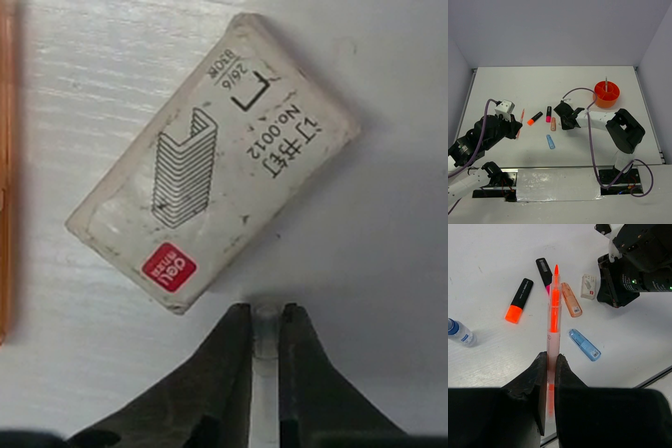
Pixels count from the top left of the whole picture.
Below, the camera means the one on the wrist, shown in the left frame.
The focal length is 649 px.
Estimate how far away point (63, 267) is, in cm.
14.7
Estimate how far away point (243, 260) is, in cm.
14.5
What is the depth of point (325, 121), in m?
0.119
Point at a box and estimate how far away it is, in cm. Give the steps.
Position in the image: (214, 164)
Opposite edges: (113, 264), (302, 69)
Size in the image = √((302 - 113)² + (264 - 69)²) = 272 px
Actual size ≈ 5.3 cm
Depth = focal length × actual size / size in the image = 649 × 5.3 / 272 = 12.6 cm
